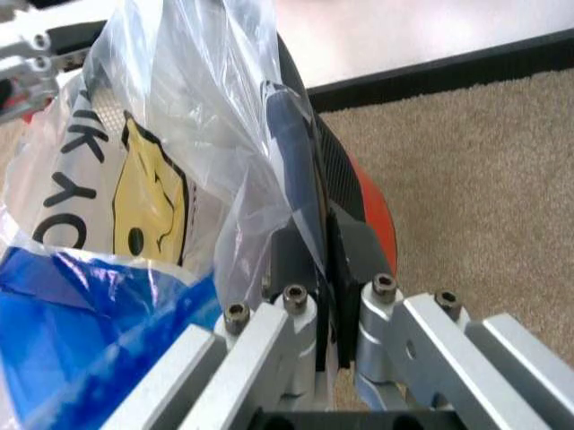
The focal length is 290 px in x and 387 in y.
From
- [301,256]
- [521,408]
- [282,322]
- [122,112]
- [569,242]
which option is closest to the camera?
[521,408]

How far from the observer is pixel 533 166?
0.382m

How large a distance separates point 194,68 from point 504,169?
0.426 m

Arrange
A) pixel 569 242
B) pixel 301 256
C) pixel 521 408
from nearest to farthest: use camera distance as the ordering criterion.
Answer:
1. pixel 521 408
2. pixel 301 256
3. pixel 569 242

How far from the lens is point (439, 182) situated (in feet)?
1.412

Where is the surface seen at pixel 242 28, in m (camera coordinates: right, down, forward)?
(-0.018, -0.062, 0.129)

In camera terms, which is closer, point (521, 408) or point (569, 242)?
point (521, 408)

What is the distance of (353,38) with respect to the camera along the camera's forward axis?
434mm

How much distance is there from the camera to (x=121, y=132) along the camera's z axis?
184 millimetres

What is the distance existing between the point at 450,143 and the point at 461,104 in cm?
5.3

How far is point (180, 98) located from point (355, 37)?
346mm

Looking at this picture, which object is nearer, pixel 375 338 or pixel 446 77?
pixel 375 338

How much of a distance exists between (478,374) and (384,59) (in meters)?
0.455

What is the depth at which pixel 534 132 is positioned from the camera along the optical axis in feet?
1.285

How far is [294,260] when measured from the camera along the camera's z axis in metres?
0.106

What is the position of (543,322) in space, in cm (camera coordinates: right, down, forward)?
(29.8, 9.3, 33.0)

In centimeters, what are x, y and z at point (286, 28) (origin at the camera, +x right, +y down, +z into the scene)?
(0.4, -21.6, 44.7)

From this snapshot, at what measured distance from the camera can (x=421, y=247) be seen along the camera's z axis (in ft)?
1.359

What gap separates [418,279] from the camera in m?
0.404

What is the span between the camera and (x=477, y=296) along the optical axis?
36.7cm

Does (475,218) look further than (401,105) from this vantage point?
No

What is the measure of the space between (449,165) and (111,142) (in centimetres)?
43.5

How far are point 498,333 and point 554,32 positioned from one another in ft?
1.499
